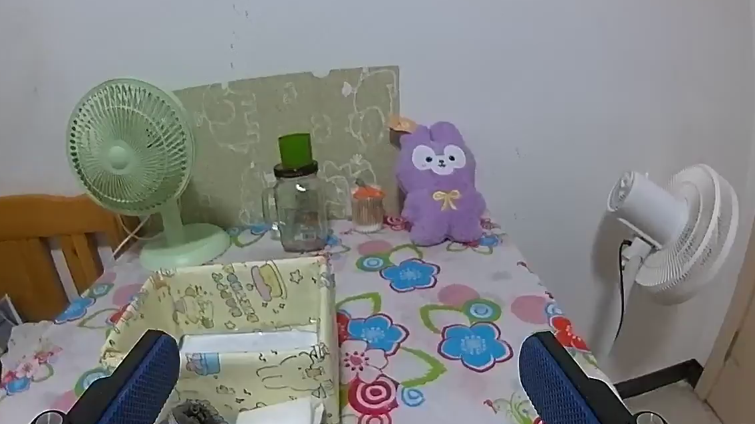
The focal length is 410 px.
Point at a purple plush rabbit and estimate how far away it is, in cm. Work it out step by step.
Position in the image: (442, 184)
Edge pixels: (400, 191), (475, 180)
Size in pixels = √((475 − 400)² + (191 − 180)²) = 76 px
Real size ≈ 12.6 cm
Distance from the camera = focal length × real size / size in pixels = 410 × 12.6 / 76 = 68.0 cm
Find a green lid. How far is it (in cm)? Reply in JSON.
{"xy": [295, 150], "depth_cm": 61.4}
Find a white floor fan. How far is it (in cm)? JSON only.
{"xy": [678, 227], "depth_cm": 57.6}
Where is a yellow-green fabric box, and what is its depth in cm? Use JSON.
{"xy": [247, 327], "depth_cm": 43.3}
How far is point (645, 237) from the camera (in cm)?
62.4
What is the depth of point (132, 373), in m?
0.082
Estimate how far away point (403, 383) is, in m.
0.366
